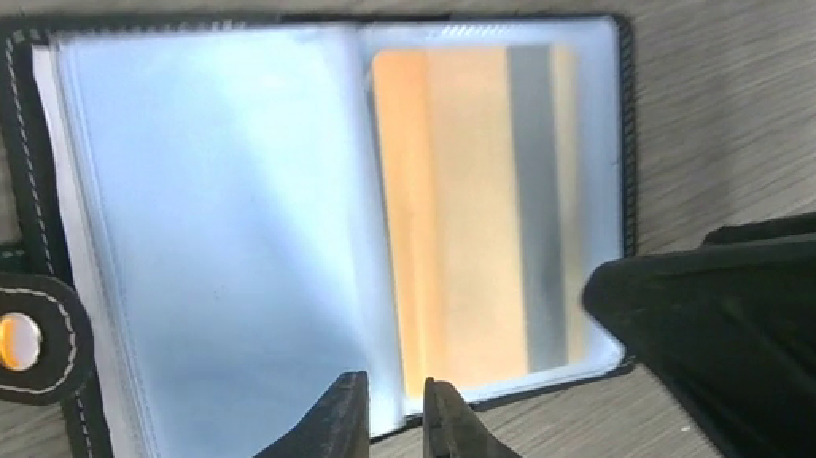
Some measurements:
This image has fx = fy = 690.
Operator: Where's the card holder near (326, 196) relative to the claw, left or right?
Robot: left
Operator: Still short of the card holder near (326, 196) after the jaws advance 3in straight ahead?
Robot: No.
